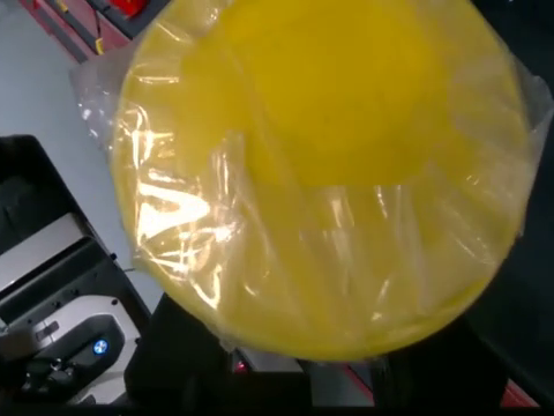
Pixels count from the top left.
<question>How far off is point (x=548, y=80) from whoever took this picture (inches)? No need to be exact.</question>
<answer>14</answer>
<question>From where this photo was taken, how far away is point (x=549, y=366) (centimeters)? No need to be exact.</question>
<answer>25</answer>
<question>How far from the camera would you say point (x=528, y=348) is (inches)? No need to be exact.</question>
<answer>10</answer>
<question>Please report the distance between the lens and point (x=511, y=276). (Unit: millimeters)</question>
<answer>274</answer>
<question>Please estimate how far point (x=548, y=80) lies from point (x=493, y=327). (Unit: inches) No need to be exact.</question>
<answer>9</answer>
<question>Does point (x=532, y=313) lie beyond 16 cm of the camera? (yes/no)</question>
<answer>yes</answer>
